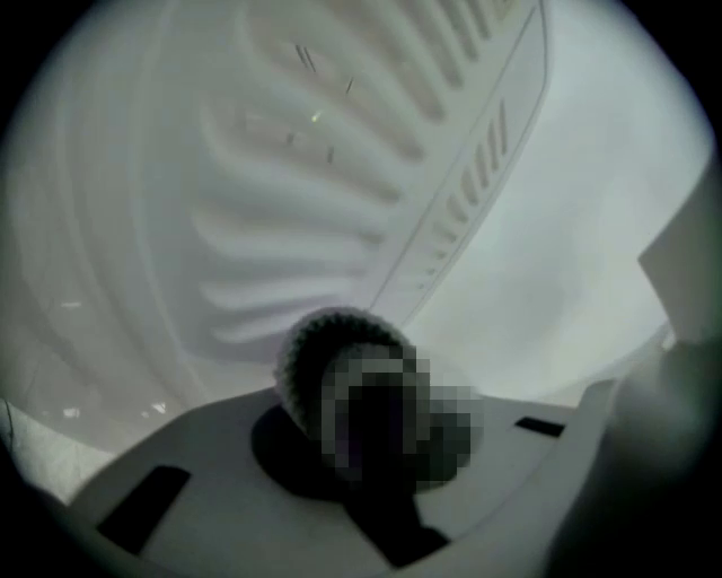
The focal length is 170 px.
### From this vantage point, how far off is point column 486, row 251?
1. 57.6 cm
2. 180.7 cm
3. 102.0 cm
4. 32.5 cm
4. 32.5 cm

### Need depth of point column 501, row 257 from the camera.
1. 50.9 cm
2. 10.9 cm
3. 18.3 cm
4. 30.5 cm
4. 30.5 cm

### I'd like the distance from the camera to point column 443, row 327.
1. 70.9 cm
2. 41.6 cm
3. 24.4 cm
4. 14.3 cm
2. 41.6 cm

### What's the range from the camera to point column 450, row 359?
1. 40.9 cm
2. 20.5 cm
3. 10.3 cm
1. 40.9 cm

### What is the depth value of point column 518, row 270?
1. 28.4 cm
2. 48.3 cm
1. 28.4 cm

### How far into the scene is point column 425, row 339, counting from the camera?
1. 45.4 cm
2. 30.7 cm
1. 45.4 cm

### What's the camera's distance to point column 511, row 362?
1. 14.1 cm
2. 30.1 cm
2. 30.1 cm

